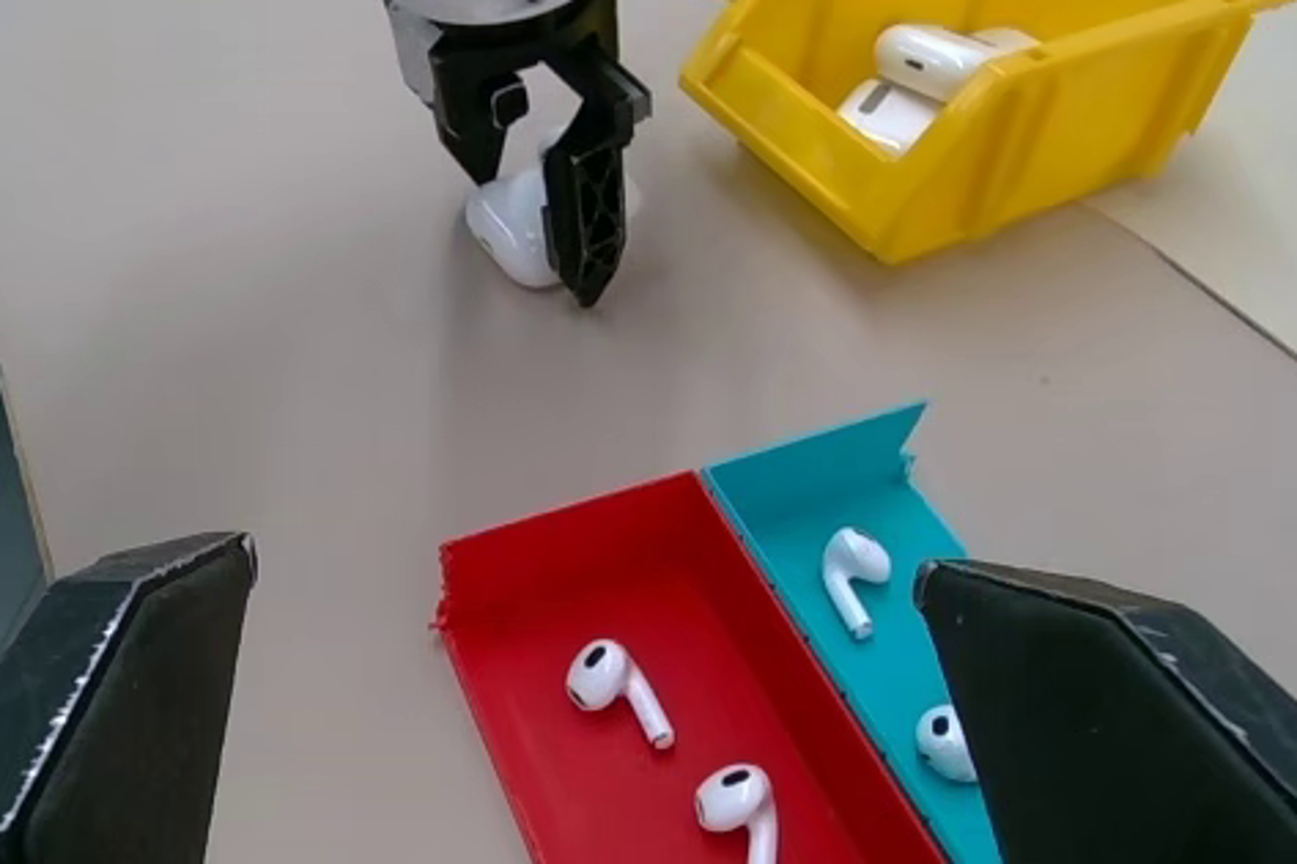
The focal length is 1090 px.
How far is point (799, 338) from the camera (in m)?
0.354
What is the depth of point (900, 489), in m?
0.310
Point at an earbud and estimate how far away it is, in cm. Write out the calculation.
Pixel: (601, 676)
Edge pixels: (579, 654), (670, 746)
Size in the image = √((670 - 579)² + (746 - 654)²) = 129 px
True size ≈ 3.1 cm
Distance = focal length · true size / size in the image = 1090 · 3.1 / 129 = 26.2 cm
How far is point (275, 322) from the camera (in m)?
0.364
